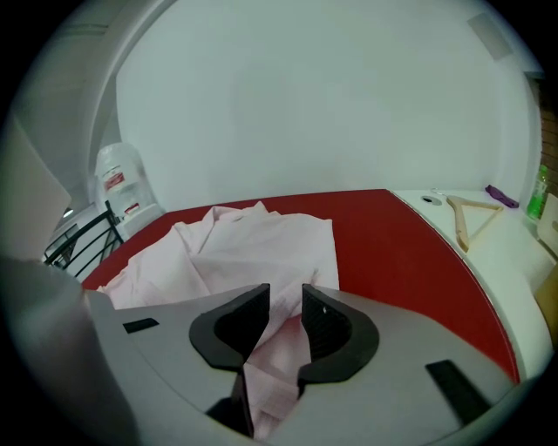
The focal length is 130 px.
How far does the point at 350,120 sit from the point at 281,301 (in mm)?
470

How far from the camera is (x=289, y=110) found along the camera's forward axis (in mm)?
332

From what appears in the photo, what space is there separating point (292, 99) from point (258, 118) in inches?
4.83

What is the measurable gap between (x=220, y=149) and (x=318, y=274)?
0.535 metres

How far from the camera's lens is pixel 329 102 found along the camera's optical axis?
0.296 metres

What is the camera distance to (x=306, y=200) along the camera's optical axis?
1.286 ft

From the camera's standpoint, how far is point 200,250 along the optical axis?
258 mm

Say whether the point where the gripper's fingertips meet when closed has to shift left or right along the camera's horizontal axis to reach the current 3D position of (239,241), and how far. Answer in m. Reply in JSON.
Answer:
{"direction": "left", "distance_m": 0.084}

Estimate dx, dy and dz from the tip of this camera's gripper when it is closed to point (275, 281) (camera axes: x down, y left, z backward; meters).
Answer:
(0.022, 0.003, -0.050)

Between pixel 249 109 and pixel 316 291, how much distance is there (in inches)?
20.35

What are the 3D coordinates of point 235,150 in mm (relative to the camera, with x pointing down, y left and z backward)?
(-264, 177, -432)

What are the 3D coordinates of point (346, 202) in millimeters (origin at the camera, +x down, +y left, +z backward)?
(-53, -168, -334)

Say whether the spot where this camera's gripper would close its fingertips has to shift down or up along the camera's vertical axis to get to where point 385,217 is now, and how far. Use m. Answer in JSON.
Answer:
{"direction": "up", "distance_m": 0.063}

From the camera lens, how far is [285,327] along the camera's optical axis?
10.7 centimetres

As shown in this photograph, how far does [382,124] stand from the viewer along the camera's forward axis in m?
0.285

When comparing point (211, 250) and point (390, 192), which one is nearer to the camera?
point (211, 250)

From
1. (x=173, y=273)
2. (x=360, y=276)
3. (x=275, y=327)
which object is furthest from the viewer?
(x=173, y=273)

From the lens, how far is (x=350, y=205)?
1.037ft

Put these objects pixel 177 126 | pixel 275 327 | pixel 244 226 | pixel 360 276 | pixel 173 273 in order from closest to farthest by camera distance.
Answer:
pixel 275 327 < pixel 360 276 < pixel 173 273 < pixel 244 226 < pixel 177 126

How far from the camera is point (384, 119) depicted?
277 millimetres

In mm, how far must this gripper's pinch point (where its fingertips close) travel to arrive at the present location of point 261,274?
74

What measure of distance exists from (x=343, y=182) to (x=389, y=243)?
0.917 ft

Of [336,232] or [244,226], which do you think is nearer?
[336,232]

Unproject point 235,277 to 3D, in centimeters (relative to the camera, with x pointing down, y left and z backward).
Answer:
(8.0, 7.0, -17.5)

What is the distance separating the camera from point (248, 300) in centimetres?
7.6

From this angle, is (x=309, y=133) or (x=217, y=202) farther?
(x=217, y=202)

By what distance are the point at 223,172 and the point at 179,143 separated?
0.943ft
